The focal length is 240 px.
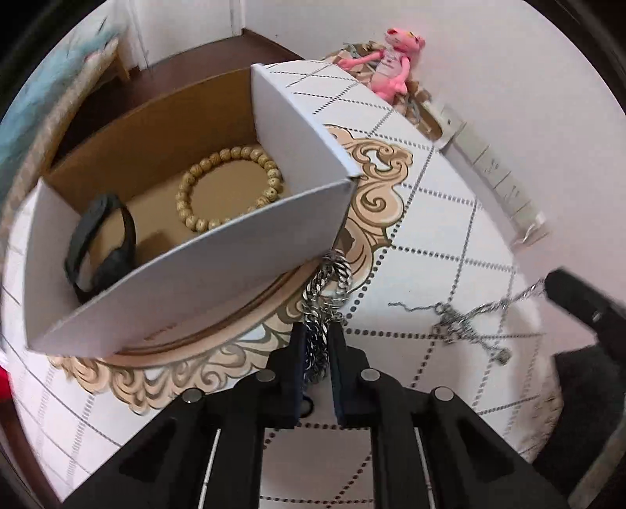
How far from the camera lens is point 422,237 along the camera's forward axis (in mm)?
160

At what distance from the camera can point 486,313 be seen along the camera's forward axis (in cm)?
14.5

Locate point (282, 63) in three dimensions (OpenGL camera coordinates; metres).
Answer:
(-0.045, 0.283, -0.243)

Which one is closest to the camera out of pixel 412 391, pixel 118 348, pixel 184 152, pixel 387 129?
pixel 412 391

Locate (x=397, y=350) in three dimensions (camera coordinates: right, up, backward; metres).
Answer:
(0.049, -0.050, -0.132)

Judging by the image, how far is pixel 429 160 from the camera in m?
0.19

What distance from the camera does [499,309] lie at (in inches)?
5.76

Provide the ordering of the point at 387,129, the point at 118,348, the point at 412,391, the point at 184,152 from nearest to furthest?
the point at 412,391
the point at 118,348
the point at 184,152
the point at 387,129

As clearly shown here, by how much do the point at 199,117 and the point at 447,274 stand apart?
0.21 m

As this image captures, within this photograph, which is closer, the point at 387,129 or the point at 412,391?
the point at 412,391

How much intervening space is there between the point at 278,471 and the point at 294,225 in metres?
0.14

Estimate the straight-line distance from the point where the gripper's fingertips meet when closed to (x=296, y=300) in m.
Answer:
0.02

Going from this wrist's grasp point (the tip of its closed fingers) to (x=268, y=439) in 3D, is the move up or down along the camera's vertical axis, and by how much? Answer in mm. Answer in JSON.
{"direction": "down", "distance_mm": 62}

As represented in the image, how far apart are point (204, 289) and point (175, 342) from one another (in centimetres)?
5.3

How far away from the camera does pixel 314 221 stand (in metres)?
0.10

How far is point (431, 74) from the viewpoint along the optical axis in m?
0.46

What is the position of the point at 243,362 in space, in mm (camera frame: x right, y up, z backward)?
(-40, -53, -122)

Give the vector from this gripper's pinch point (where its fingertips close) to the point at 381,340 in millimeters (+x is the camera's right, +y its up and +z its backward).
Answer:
(39, -9, -3)

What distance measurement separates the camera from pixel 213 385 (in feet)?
0.38

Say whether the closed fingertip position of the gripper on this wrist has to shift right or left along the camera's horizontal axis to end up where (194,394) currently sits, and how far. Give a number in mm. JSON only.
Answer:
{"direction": "left", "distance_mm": 41}

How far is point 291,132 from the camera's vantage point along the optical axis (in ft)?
0.37

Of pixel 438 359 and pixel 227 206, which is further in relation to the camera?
pixel 227 206

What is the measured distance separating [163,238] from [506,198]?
0.71 m

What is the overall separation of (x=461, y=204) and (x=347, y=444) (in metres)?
0.20

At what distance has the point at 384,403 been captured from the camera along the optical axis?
64 mm

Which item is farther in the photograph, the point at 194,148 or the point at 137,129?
the point at 194,148
